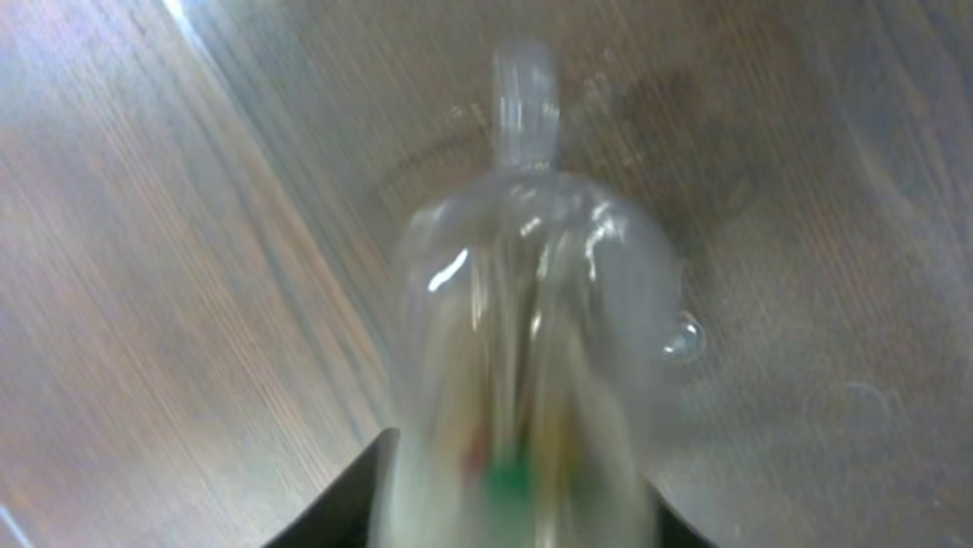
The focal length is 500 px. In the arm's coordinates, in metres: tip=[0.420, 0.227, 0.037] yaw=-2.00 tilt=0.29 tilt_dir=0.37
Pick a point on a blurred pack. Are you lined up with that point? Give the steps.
Blurred pack: at (525, 335)
Spot straight below the gripper: (513, 367)
Offset right in the picture ≈ 0.003 m
Offset up in the picture ≈ 0.010 m
Picture right, in the arm's axes = (cos(yaw), sin(yaw)) = (cos(-2.00), sin(-2.00)) = (-0.416, -0.909)
Picture up, in the arm's axes = (-sin(yaw), cos(yaw)) = (0.909, -0.416)
Move = offset right · picture right + offset up · picture up = 0.003 · (-0.416, -0.909) + 0.010 · (0.909, -0.416) = (0.008, -0.007) m
Target = tip + move = (0.420, 0.227) + (0.008, -0.007) = (0.428, 0.220) m
Length of the move = √(0.008² + (-0.007)²) = 0.011 m
Lined up (within 0.02 m)? 0.011 < 0.02, so yes
